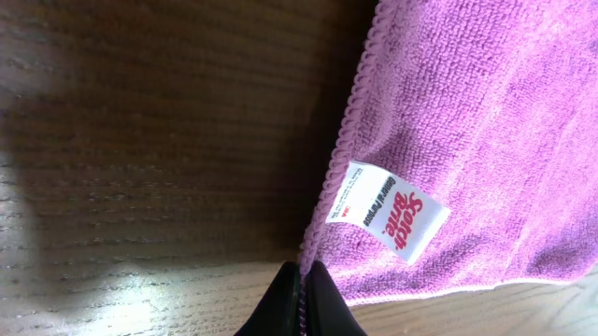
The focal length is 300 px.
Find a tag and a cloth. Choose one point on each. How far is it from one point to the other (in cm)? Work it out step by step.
Tag: pixel (380, 203), depth ≈ 10.0 cm
Cloth: pixel (472, 111), depth ≈ 11.1 cm
Gap in the image plane ≈ 4.9 cm
Depth gap = 11.1 − 10.0 = 1.1 cm
Distance = √(gap in the image plane² + depth gap²) = √(4.9² + 1.1²) = 5.0 cm
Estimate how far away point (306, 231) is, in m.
0.09
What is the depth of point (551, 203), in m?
0.17
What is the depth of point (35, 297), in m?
0.07
